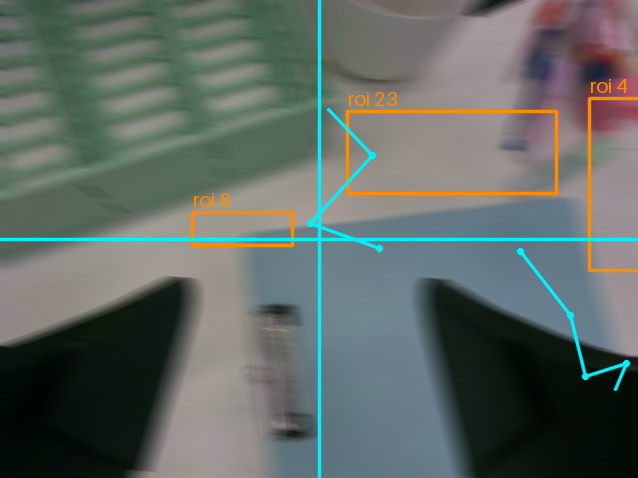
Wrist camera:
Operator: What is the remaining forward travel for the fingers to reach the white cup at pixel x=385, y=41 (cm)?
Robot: About 21.4 cm.
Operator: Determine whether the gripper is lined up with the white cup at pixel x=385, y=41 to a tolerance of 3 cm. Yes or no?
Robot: No.
